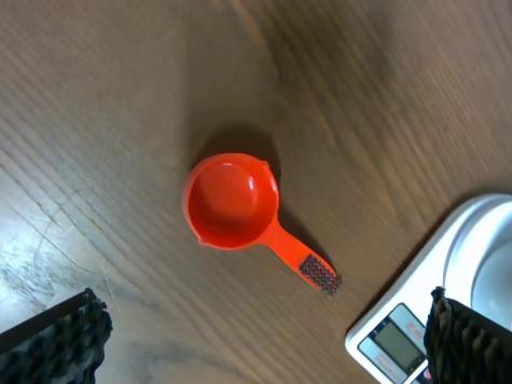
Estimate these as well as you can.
To put the scale at [494, 219] dead centre, is aiming the camera a bit more to the left the correct fix? Format: JSON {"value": "no"}
To reach the scale at [494, 219] from the image centre, should the gripper move towards or away from the image's left edge? Format: JSON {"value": "away from"}
